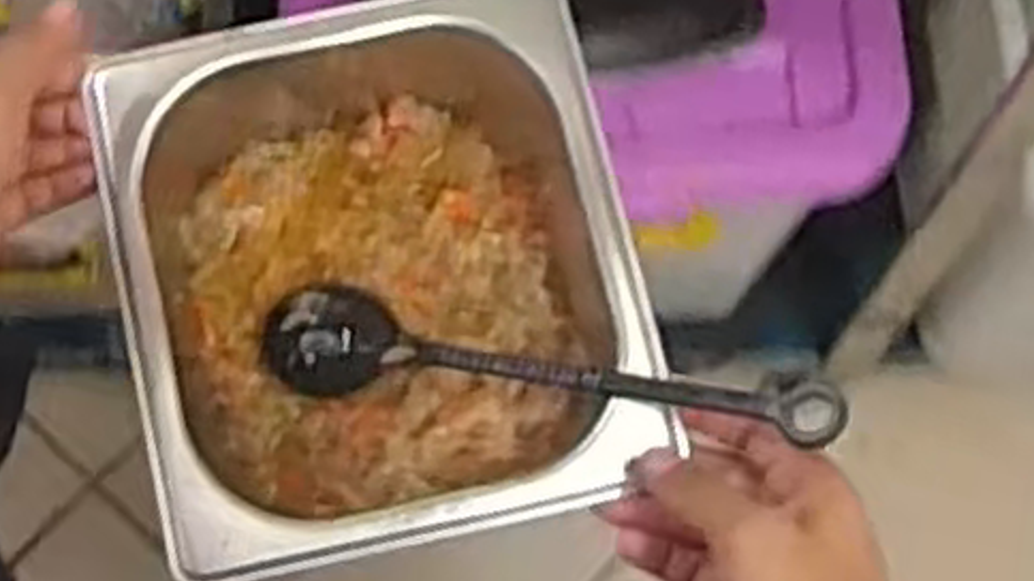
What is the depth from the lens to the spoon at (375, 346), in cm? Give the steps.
Opposite edges: (260, 338), (841, 394)
True size across the line of sight ≈ 18.7 cm
Size in the image = sqrt((841 - 260)^2 + (394 - 338)^2) = 584 px
Focal length ≈ 1570 px
Distance = focal length * true size / size in the image = 1570 * 18.7 / 584 = 50.3 cm
